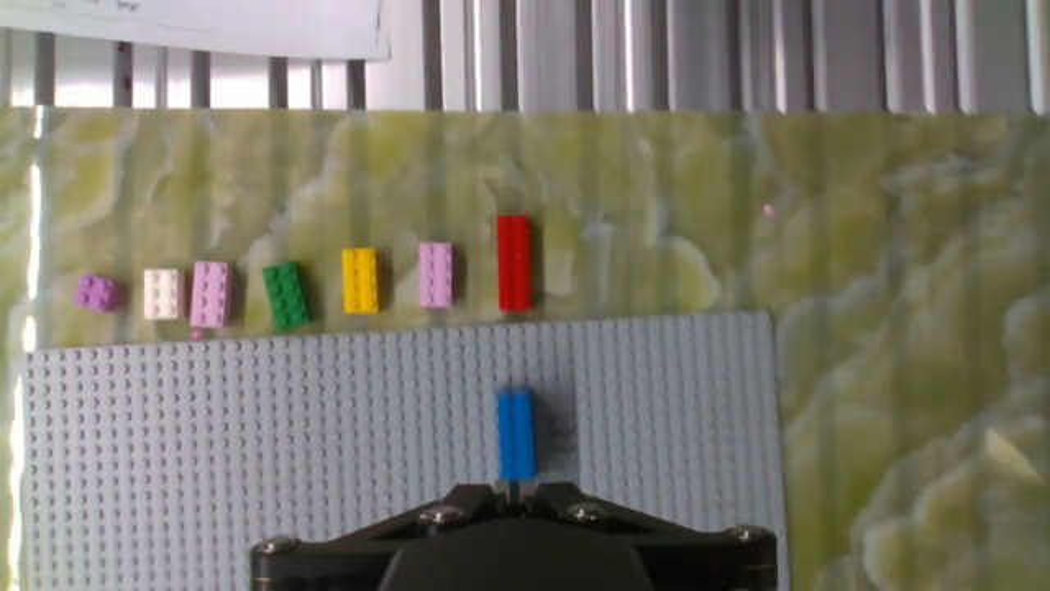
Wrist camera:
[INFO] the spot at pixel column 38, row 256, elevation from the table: 0.0 centimeters
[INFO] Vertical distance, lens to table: 37.9 centimeters
